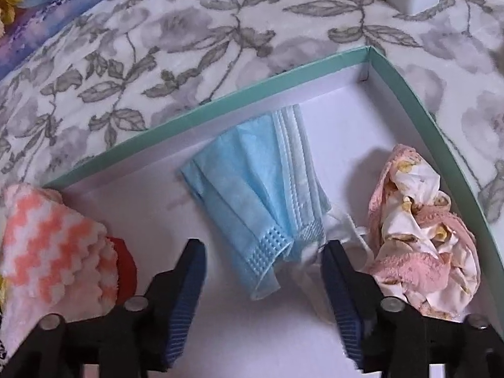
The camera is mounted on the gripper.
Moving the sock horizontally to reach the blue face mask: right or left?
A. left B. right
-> B
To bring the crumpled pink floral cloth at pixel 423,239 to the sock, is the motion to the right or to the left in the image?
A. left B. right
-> A
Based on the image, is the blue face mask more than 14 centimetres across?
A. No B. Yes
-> A
